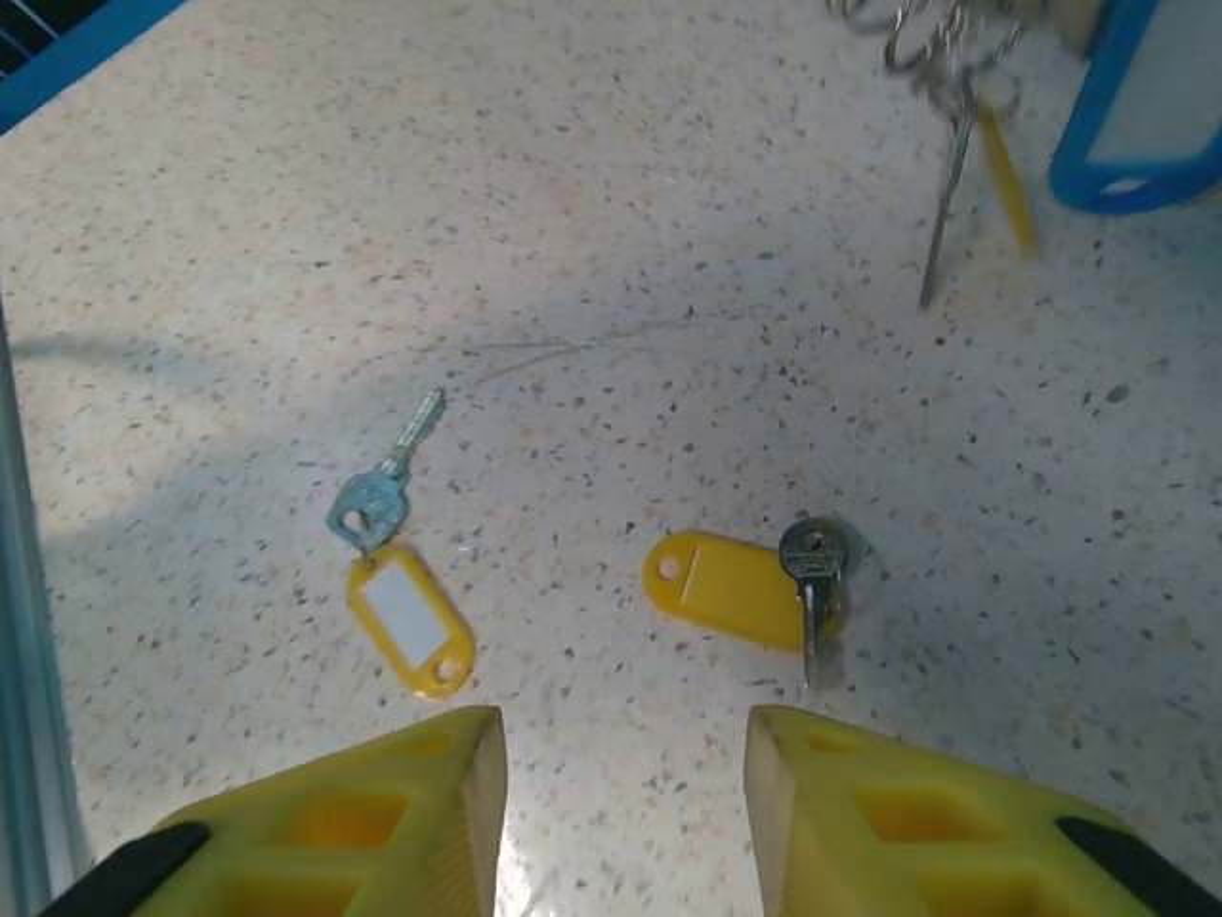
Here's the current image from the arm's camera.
(1) Relative to the yellow-tagged key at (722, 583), which way is the yellow key tag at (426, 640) in the photo: right or left?
Solution: Left
(2) With fingers that open to 10 millimetres, is the yellow key tag too wide for the gripper to close around it?
Solution: Yes
(3) Is the yellow-tagged key thinner than 10 millimetres in width?
Solution: No
